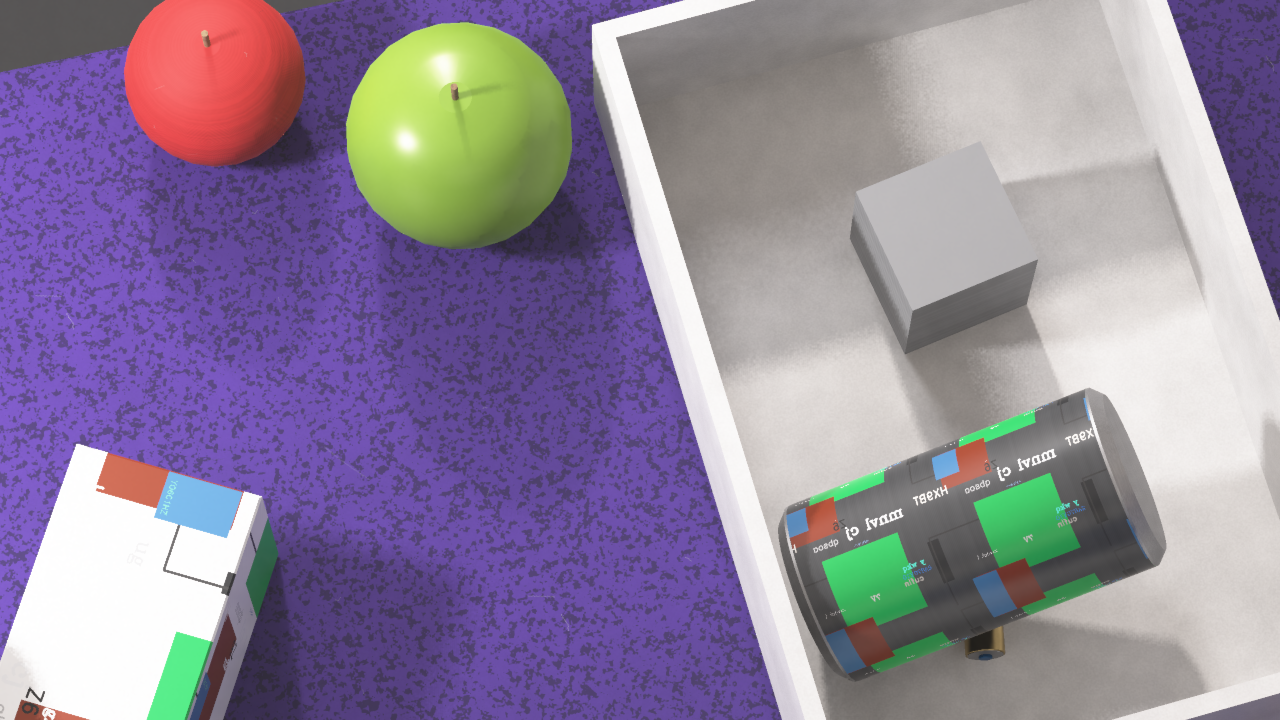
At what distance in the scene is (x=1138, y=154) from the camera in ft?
5.34

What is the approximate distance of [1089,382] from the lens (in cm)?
160.0

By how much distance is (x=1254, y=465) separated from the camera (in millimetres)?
1590

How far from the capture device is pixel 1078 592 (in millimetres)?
1515

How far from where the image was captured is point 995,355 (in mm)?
1603

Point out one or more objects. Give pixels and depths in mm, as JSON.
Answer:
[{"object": "can", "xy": [971, 535], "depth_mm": 1498}]

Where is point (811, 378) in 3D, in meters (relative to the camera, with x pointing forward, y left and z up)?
(1.601, -0.062, -0.007)

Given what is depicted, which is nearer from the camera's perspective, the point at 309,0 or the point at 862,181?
the point at 862,181

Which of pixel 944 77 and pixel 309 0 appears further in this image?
pixel 309 0

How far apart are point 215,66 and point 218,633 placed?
213mm

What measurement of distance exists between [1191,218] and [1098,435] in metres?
0.13

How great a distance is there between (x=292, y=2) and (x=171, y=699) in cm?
117.3

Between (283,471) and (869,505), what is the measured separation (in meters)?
0.22

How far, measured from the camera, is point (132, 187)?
5.339 feet

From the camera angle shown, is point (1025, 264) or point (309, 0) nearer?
point (1025, 264)

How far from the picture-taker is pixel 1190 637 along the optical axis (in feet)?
5.15

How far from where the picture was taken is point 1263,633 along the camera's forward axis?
1.57 m

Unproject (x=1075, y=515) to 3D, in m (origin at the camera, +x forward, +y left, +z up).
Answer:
(1.492, -0.148, -0.053)
